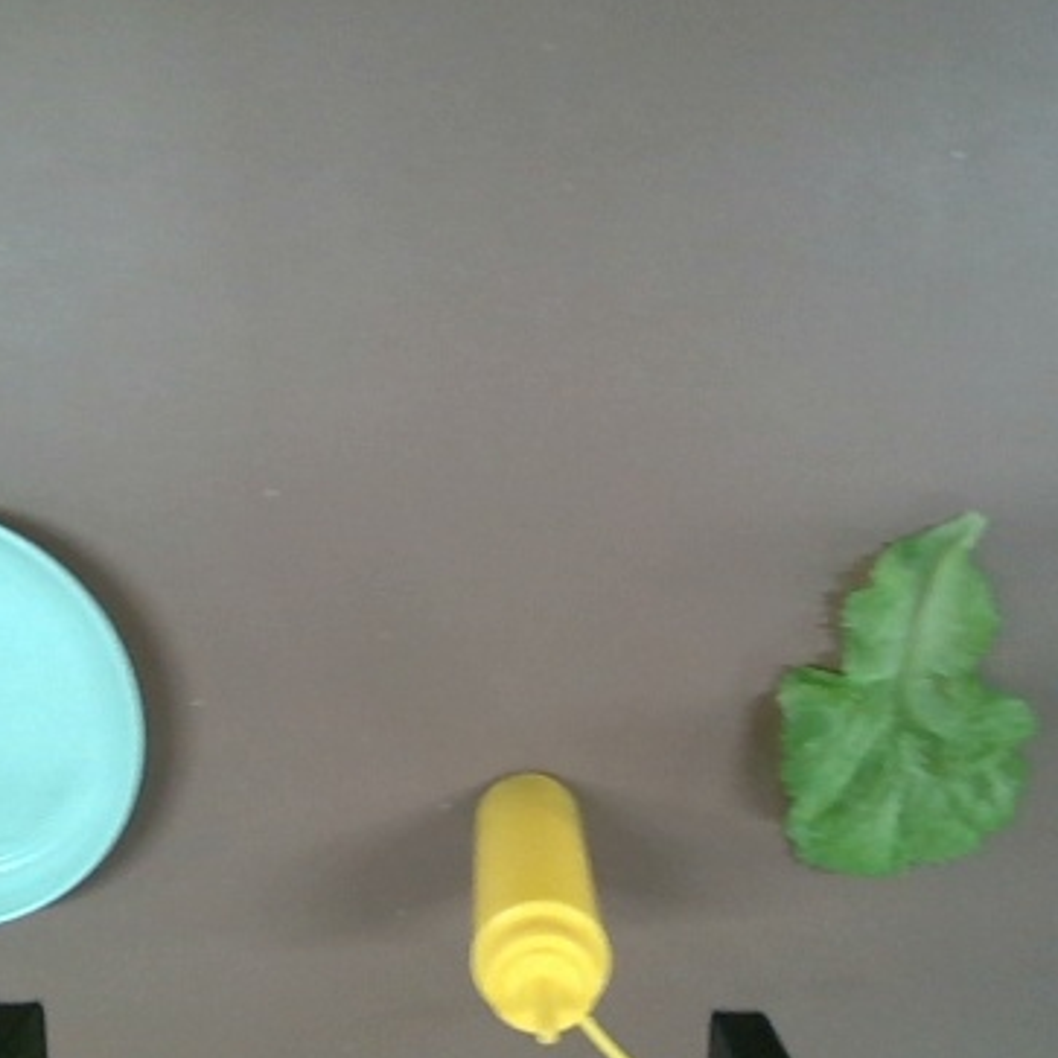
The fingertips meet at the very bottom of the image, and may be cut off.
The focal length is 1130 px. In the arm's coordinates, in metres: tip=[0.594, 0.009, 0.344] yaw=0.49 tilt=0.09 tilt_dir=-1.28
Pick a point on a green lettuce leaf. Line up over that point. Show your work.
Green lettuce leaf: pixel (904, 765)
Spot straight below the gripper: (443, 598)
Offset right in the picture ≈ 0.208 m
Offset up in the picture ≈ -0.077 m
Picture right, in the arm's axes = (cos(yaw), sin(yaw)) = (cos(0.49), sin(0.49)) = (0.882, 0.471)
Picture up, in the arm's axes = (-sin(yaw), cos(yaw)) = (-0.471, 0.882)
Move = offset right × picture right + offset up × picture up = 0.208 × (0.882, 0.471) + (-0.077) × (-0.471, 0.882) = (0.220, 0.030) m
Goal = tip + move = (0.594, 0.009) + (0.220, 0.030) = (0.814, 0.039) m
Length of the move = √(0.220² + 0.030²) = 0.222 m
Already lined up (within 0.02 m)? 0.222 ≥ 0.02, so no
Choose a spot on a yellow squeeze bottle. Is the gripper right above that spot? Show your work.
Yellow squeeze bottle: pixel (543, 948)
Spot straight below the gripper: (443, 598)
Offset right in the picture ≈ 0.036 m
Offset up in the picture ≈ -0.092 m
Picture right, in the arm's axes = (cos(yaw), sin(yaw)) = (cos(0.49), sin(0.49)) = (0.882, 0.471)
Picture up, in the arm's axes = (-sin(yaw), cos(yaw)) = (-0.471, 0.882)
Move = offset right × picture right + offset up × picture up = 0.036 × (0.882, 0.471) + (-0.092) × (-0.471, 0.882) = (0.075, -0.064) m
Goal = tip + move = (0.594, 0.009) + (0.075, -0.064) = (0.669, -0.055) m
Length of the move = √(0.075² + (-0.064)²) = 0.099 m
Lined up (within 0.02 m)? 0.099 ≥ 0.02, so no
